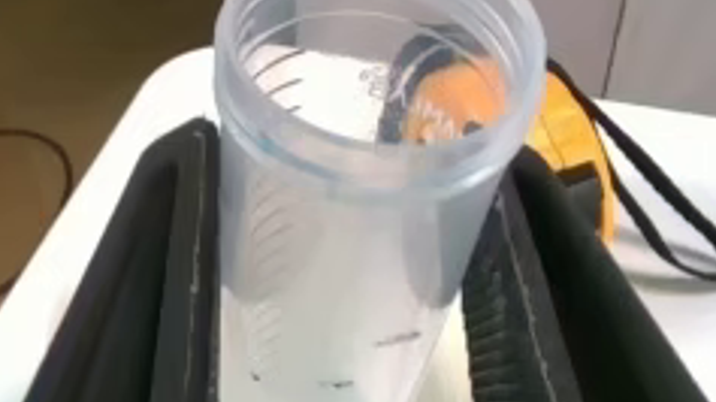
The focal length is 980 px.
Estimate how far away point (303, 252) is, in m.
0.105
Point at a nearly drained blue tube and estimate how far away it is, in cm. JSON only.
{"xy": [354, 173], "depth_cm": 9.5}
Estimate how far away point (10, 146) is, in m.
1.465
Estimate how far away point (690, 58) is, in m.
1.123
